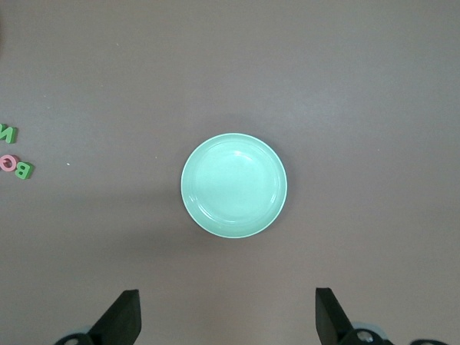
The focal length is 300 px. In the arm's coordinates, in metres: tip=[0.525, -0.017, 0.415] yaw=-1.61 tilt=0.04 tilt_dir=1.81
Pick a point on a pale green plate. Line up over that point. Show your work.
Pale green plate: pixel (233, 185)
Going straight down, the gripper lands at: (247, 189)
Error right in the picture ~ -0.027 m
Error up in the picture ~ 0.008 m
Picture right, in the arm's axes = (cos(yaw), sin(yaw)) = (cos(-1.61), sin(-1.61)) = (-0.039, -0.999)
Picture up, in the arm's axes = (-sin(yaw), cos(yaw)) = (0.999, -0.039)
Move = error right * picture right + error up * picture up = -0.027 * (-0.039, -0.999) + 0.008 * (0.999, -0.039) = (0.009, 0.027) m
New position = tip + move = (0.525, -0.017) + (0.009, 0.027) = (0.534, 0.010) m
Distance to move = sqrt(0.009**2 + 0.027**2) = 0.028 m
Lined up before moving (within 0.02 m)? 0.028 >= 0.02, so no
